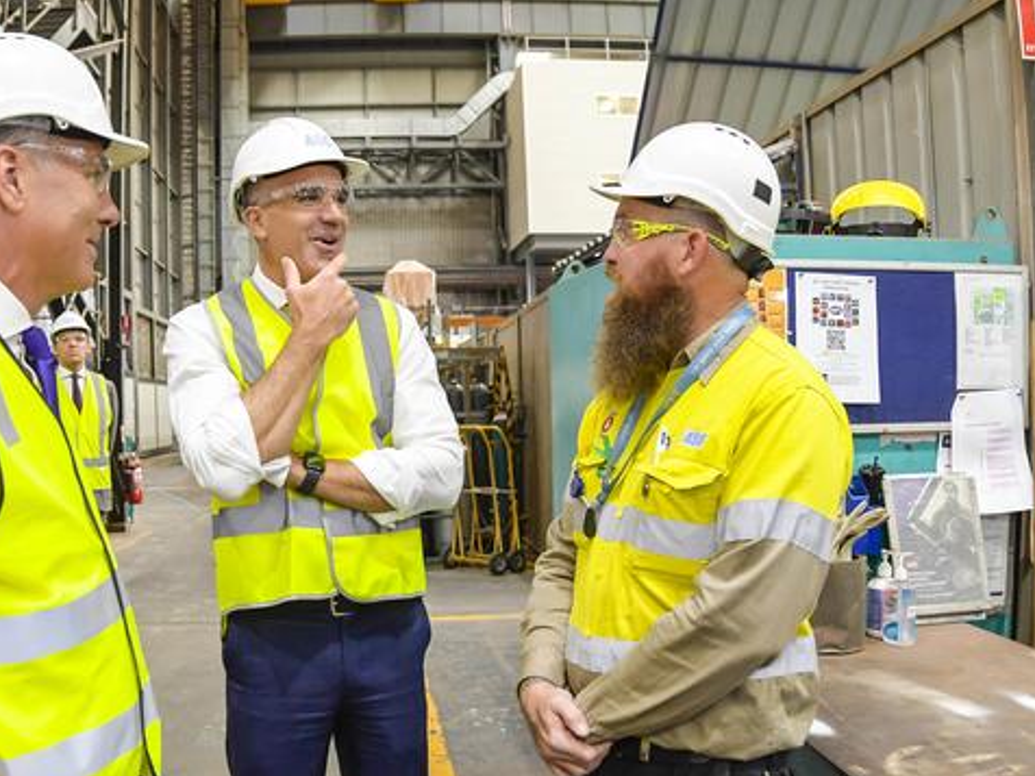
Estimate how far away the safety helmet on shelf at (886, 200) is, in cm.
332.0
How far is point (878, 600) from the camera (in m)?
2.630
